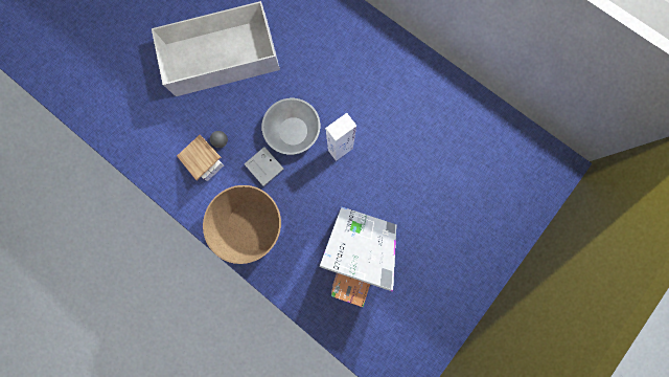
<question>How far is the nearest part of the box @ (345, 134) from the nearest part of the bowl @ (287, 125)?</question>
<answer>1 in</answer>
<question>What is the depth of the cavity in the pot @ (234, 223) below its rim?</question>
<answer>3 in</answer>
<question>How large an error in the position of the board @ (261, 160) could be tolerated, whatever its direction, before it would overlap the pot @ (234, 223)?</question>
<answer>1 in</answer>
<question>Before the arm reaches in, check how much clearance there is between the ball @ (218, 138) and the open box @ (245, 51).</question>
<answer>5 in</answer>
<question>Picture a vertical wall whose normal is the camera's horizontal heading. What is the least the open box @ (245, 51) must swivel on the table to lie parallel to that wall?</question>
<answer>15 deg</answer>
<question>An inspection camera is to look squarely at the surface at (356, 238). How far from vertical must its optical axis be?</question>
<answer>55 deg</answer>
